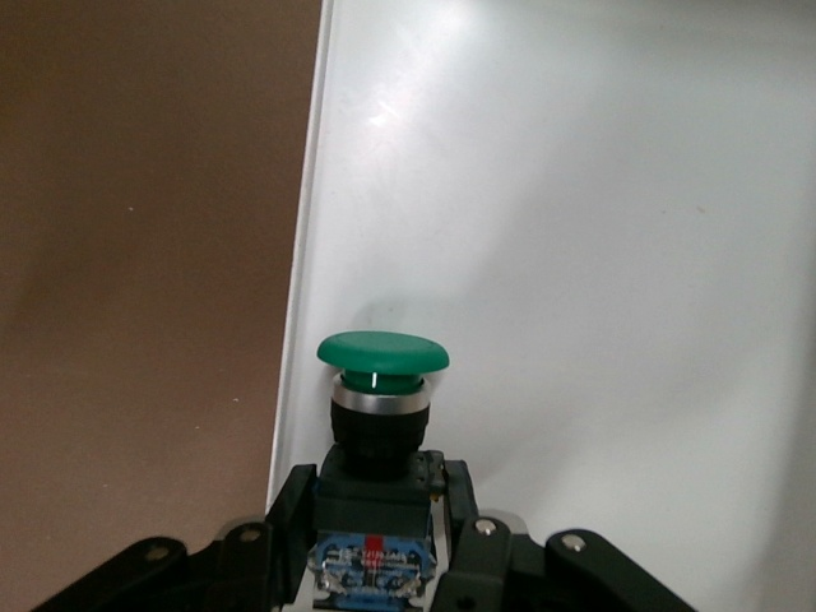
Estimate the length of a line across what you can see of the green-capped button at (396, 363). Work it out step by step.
Real size ≈ 3.4 cm
Endpoints: (327, 363), (448, 363)
Apparent size = 448 − 327 = 121 px
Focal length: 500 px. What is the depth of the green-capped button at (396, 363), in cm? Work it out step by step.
Distance from the camera = focal length × real size / apparent size = 500 × 3.4 / 121 = 14.0 cm
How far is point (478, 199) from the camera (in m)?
0.17
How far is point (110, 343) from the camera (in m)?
0.26
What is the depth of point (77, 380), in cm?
25.7
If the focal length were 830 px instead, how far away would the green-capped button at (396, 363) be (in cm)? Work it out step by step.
Distance from the camera = focal length × real size / apparent size = 830 × 3.4 / 121 = 23.3 cm
